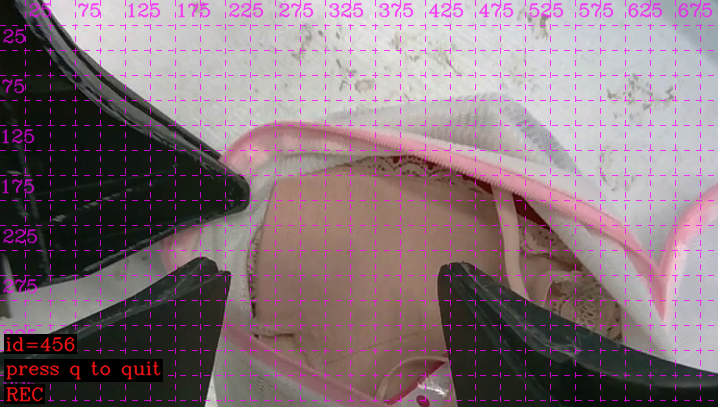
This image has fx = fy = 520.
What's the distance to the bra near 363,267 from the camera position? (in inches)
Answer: Looks like 7.5 inches.
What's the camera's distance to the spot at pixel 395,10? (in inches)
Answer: Maybe 11.2 inches.
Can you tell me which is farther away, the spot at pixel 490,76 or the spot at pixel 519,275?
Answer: Probably the spot at pixel 490,76.
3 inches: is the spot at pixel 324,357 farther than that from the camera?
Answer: Yes.
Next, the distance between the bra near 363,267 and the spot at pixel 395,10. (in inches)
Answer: My estimate is 6.4 inches.
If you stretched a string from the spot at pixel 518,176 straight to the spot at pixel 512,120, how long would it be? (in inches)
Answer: Roughly 0.9 inches.
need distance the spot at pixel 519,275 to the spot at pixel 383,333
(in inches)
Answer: Straight line: 2.1 inches.
